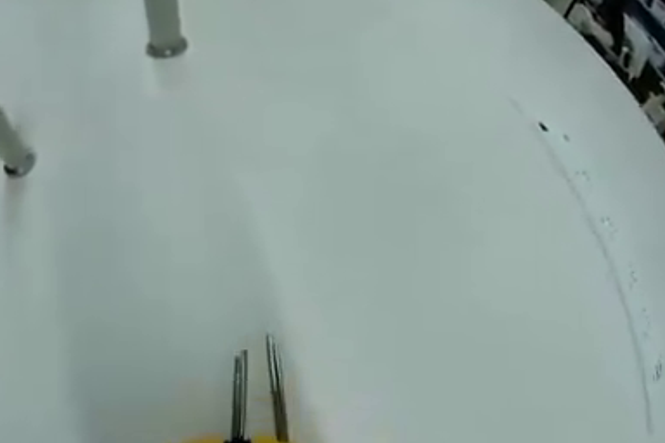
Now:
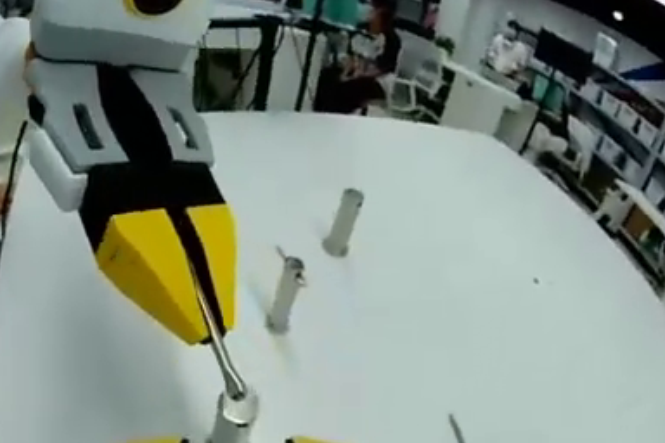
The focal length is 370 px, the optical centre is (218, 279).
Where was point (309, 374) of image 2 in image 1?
[30, 236]
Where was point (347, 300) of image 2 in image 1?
[145, 115]
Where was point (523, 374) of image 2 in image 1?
[494, 275]
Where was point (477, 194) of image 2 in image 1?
[468, 8]
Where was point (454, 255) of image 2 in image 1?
[398, 59]
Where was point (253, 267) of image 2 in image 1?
[35, 92]
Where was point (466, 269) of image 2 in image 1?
[415, 79]
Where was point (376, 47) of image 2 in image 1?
out of view
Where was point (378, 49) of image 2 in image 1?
out of view
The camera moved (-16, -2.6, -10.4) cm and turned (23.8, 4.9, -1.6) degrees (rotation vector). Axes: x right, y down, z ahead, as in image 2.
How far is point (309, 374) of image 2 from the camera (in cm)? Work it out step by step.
Same point in image 1: (30, 236)
Lens distortion: too large to triangulate
Depth ≈ 24.3 cm
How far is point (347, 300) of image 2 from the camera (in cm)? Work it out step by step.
Same point in image 1: (145, 115)
Lens distortion: too large to triangulate
Depth ≈ 29.6 cm
